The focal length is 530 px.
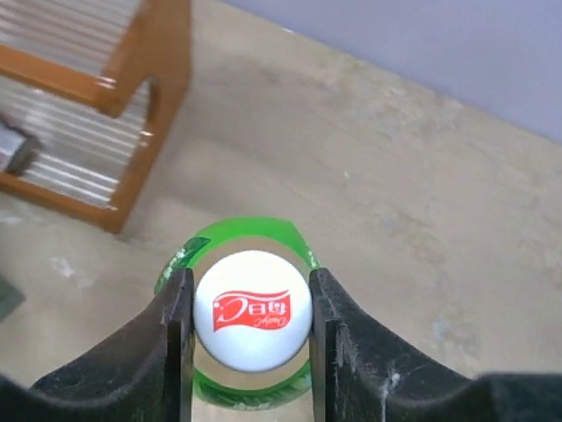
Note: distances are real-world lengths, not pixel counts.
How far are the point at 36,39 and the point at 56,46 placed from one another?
0.01 meters

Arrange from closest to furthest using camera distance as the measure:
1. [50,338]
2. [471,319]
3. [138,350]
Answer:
[138,350], [50,338], [471,319]

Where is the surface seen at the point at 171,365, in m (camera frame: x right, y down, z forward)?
(-0.020, 0.029, 0.096)

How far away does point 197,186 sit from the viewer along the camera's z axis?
0.51 metres

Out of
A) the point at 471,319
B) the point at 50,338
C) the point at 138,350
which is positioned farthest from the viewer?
the point at 471,319

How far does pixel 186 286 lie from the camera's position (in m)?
0.13

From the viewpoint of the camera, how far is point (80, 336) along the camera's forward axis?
44.0 cm

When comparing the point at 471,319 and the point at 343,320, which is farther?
the point at 471,319

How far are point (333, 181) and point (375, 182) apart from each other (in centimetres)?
4.3

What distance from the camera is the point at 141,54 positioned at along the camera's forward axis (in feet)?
1.23

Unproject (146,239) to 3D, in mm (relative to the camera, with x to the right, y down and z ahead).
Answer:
(-125, 26, 482)

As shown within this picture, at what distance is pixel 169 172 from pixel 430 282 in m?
0.27

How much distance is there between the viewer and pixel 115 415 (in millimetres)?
59

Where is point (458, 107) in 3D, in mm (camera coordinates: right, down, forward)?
(196, -114, 591)

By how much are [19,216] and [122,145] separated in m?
0.12

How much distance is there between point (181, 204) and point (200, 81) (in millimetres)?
143

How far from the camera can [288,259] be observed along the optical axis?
0.435 feet

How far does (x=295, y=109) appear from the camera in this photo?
56.0 cm

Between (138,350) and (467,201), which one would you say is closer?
(138,350)

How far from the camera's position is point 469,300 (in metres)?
0.51

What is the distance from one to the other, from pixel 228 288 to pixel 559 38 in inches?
19.18

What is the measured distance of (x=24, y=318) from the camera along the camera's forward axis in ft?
1.44
